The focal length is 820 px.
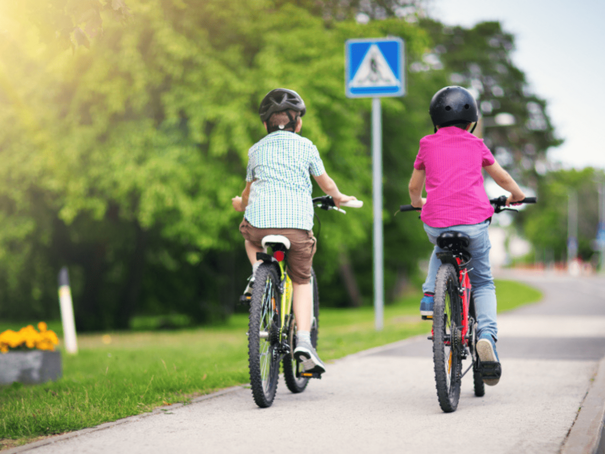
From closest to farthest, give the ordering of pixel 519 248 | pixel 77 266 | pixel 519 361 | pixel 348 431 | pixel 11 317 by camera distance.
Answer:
pixel 348 431, pixel 519 361, pixel 77 266, pixel 11 317, pixel 519 248

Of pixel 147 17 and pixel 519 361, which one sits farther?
pixel 147 17

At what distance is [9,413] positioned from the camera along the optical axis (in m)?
4.75

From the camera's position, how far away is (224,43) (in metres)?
17.4

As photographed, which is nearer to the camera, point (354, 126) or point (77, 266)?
point (354, 126)

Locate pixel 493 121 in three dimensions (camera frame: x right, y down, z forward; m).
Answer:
(6.89, -3.81, 29.38)

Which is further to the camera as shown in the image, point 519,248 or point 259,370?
point 519,248

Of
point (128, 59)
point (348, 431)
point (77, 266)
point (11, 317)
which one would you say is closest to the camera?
point (348, 431)

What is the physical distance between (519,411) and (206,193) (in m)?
12.1

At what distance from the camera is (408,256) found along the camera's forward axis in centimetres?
2830

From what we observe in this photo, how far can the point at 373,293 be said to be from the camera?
113ft

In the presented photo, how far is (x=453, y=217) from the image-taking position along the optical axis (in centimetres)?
502

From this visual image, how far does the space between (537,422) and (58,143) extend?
1402 cm

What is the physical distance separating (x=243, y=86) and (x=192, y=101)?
111 centimetres

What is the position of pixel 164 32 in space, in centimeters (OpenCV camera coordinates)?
(-267, -374, 1591)

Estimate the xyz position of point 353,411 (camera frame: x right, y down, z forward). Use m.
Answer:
(0.31, 1.12, 4.96)

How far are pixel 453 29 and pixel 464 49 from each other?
93 cm

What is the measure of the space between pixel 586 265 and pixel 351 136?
6134 cm

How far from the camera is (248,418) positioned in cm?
475

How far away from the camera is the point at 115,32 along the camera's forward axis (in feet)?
53.0

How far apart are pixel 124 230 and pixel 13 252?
2713 millimetres

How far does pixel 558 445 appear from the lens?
3972 millimetres

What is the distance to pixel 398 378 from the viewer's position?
642 cm
